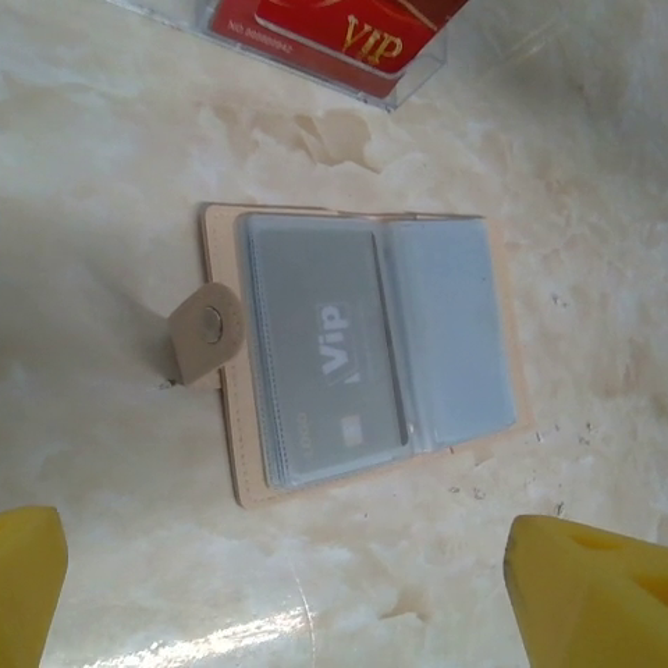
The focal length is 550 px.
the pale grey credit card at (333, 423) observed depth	19.7 cm
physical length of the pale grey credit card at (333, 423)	9.5 cm
